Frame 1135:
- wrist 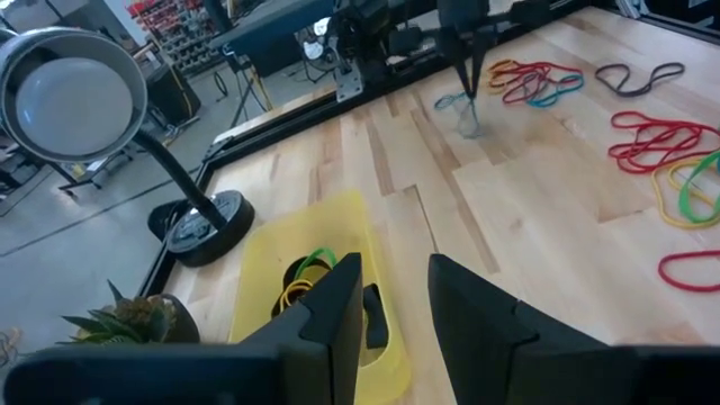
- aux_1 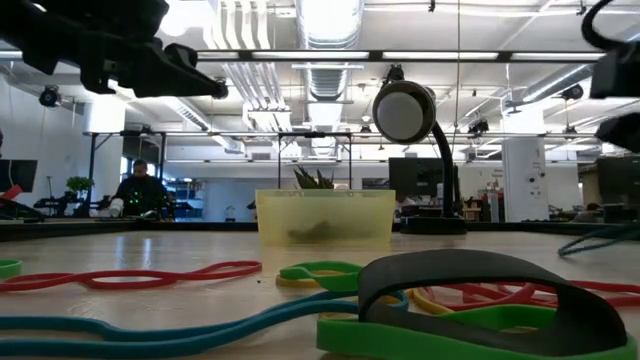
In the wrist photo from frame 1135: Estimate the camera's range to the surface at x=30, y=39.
Close to 12.1 inches.
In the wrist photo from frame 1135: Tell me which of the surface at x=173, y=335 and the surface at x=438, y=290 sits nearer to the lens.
The surface at x=438, y=290.
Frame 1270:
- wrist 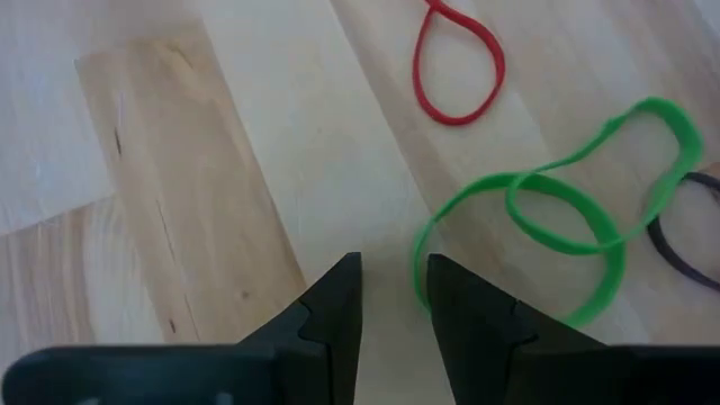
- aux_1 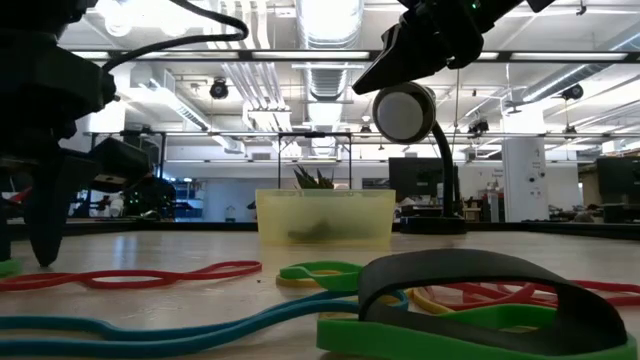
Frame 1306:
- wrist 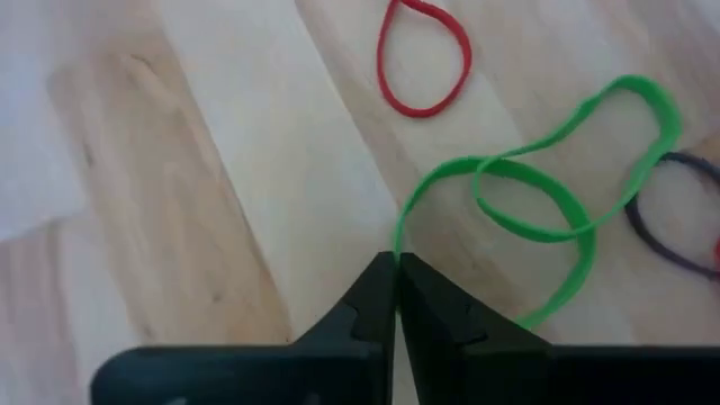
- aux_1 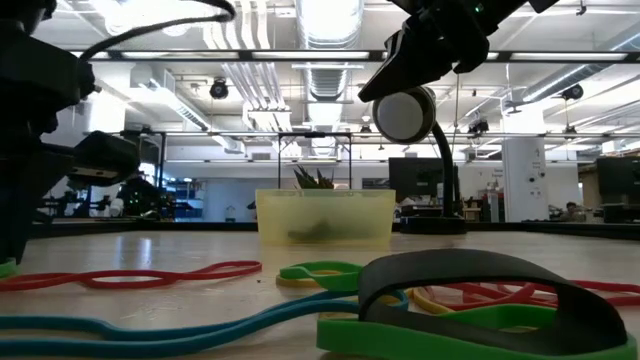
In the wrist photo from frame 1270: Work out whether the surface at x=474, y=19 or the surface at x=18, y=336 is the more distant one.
The surface at x=474, y=19, by depth.
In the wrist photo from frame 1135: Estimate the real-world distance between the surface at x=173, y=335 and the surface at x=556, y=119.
Somewhere around 18.0 inches.
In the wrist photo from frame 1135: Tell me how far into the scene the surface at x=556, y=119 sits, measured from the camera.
Around 16.3 inches.
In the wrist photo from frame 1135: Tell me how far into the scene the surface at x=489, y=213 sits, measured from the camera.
13.9 inches from the camera.
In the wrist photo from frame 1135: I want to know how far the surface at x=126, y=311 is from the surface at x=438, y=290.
I'd say 12.1 inches.
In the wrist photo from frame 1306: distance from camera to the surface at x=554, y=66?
Its depth is about 4.4 inches.
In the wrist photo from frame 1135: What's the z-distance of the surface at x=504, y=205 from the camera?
13.9 inches.
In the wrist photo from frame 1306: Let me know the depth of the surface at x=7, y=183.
Maybe 4.2 inches.
